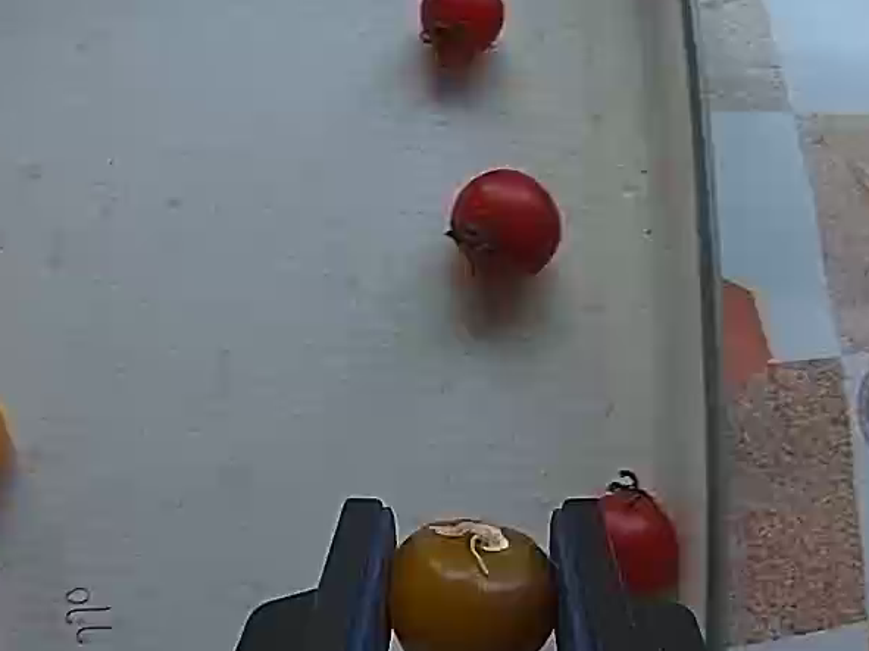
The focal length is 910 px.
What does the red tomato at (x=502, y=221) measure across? Around 2.2 cm.
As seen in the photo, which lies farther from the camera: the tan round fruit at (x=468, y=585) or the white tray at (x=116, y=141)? The white tray.
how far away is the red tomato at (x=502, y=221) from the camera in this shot Around 17.9 cm.
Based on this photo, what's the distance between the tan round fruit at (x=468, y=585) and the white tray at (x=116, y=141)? Around 14.0 cm.
